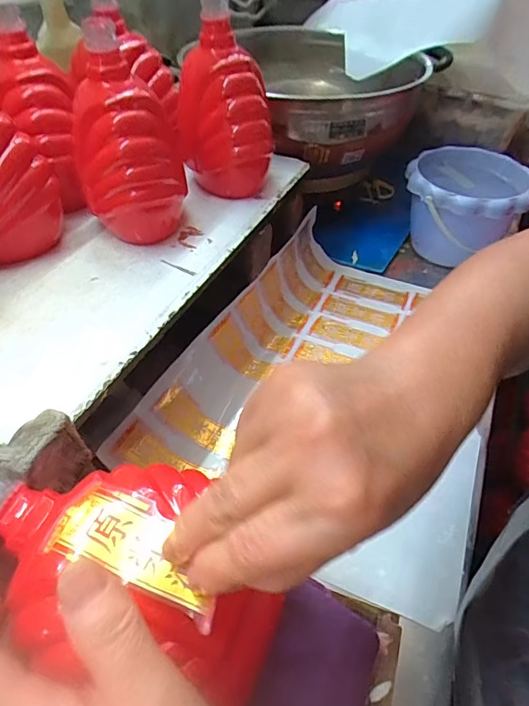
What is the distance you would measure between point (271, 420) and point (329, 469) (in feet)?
0.097

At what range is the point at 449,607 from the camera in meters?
0.344

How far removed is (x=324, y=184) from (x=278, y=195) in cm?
16.5

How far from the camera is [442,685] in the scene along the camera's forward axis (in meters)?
0.308

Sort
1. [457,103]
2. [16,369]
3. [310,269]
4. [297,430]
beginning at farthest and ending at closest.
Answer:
[457,103] > [310,269] > [16,369] > [297,430]

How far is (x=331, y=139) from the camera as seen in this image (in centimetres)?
54.3

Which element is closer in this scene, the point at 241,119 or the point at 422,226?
the point at 241,119

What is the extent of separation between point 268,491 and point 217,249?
12.11 inches

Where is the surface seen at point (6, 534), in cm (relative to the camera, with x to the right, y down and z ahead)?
(-12.8, 9.0, 22.9)

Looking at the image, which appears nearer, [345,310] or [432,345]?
[432,345]

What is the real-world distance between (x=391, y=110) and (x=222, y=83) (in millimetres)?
252

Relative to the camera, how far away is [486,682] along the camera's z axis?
21.4 centimetres

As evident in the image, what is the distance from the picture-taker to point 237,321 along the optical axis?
0.489 meters

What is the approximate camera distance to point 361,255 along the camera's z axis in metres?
0.663

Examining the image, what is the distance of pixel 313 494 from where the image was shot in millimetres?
154

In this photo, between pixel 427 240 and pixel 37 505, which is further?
pixel 427 240

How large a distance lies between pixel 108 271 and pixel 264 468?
30.1 cm

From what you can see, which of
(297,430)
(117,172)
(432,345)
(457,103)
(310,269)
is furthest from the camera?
(457,103)

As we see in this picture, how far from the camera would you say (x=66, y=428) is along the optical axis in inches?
10.68

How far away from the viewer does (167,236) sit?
440 millimetres

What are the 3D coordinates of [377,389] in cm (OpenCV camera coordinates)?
(4.6, 1.5, 18.9)

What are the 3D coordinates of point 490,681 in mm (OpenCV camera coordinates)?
(106, 154, 213)

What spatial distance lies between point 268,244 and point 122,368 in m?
0.236
